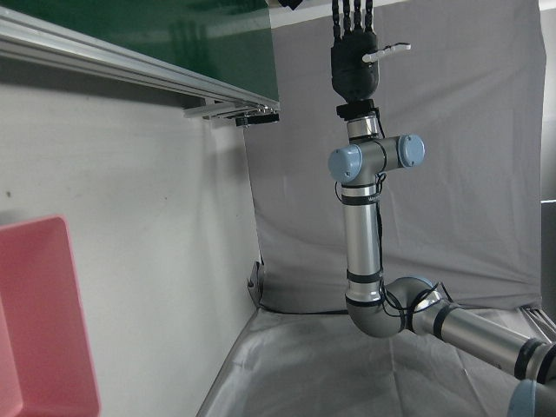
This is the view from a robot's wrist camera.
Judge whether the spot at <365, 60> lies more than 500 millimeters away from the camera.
yep

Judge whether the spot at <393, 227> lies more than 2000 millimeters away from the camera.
nope

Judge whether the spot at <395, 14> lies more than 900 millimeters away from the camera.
yep

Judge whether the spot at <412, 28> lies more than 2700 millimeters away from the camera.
nope

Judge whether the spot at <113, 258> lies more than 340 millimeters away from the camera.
yep

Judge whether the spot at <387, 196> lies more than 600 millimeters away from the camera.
yep

